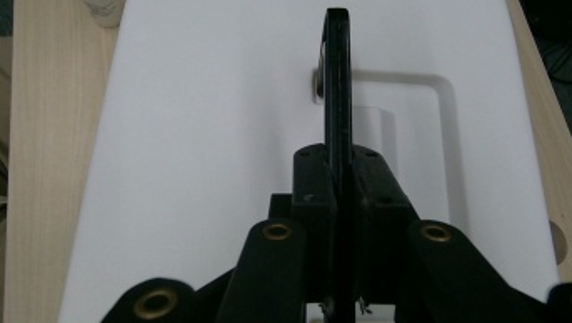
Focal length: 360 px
line length the handle at (337, 72) to the lid at (197, 114) = 63 mm.
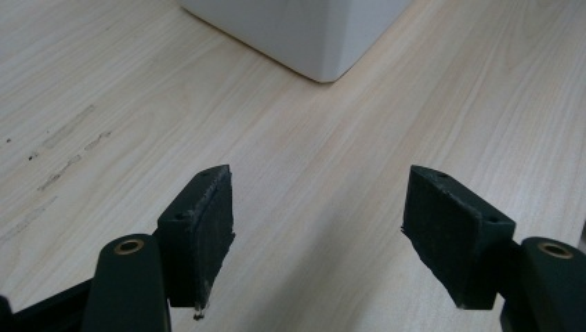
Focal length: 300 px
line length point (220, 212) to the box at (325, 47) = 128 mm.
